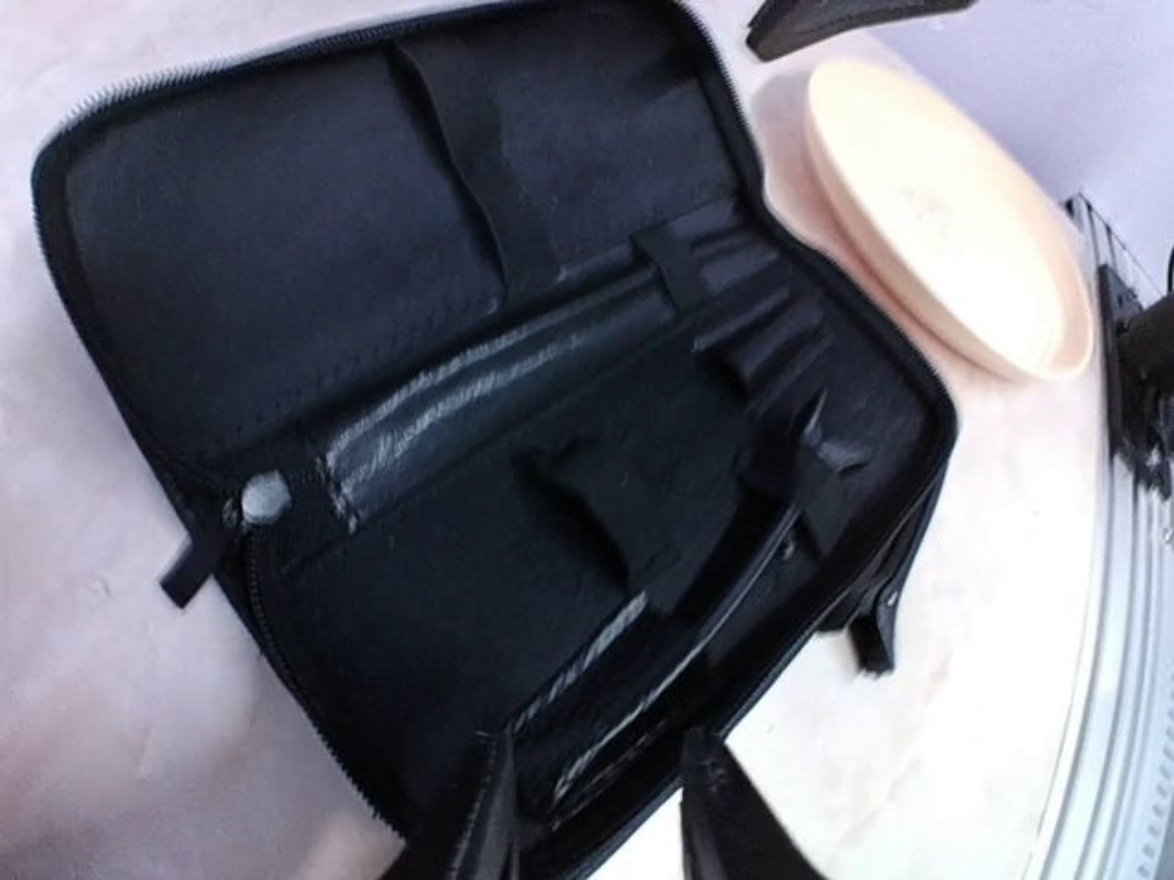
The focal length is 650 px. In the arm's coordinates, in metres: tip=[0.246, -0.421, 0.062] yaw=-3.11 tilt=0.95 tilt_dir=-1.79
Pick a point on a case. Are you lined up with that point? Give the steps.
Case: pixel (527, 440)
Where the gripper would land if it went straight down: (535, 754)
Error right in the image ≈ -0.003 m
Error up in the image ≈ 0.076 m
Image right, in the arm's axes = (cos(yaw), sin(yaw)) = (cos(-3.11), sin(-3.11)) = (-1.000, -0.032)
Image up, in the arm's axes = (-sin(yaw), cos(yaw)) = (0.032, -1.000)
Move = error right × image right + error up × image up = -0.003 × (-1.000, -0.032) + 0.076 × (0.032, -1.000) = (0.005, -0.076) m
Target = tip + move = (0.246, -0.421) + (0.005, -0.076) = (0.251, -0.497) m
Length of the move = √(0.005² + (-0.076)²) = 0.076 m
Lined up (within 0.02 m)? 0.076 ≥ 0.02, so no
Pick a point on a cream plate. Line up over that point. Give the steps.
Cream plate: pixel (940, 209)
Where the gripper would land if it went straight down: (535, 754)
Error right in the image ≈ 0.213 m
Error up in the image ≈ 0.241 m
Image right, in the arm's axes = (cos(yaw), sin(yaw)) = (cos(-3.11), sin(-3.11)) = (-1.000, -0.032)
Image up, in the arm's axes = (-sin(yaw), cos(yaw)) = (0.032, -1.000)
Move = error right × image right + error up × image up = 0.213 × (-1.000, -0.032) + 0.241 × (0.032, -1.000) = (-0.205, -0.248) m
Target = tip + move = (0.246, -0.421) + (-0.205, -0.248) = (0.041, -0.669) m
Length of the move = √((-0.205)² + (-0.248)²) = 0.322 m
Lined up before moving (within 0.02 m)? 0.322 ≥ 0.02, so no
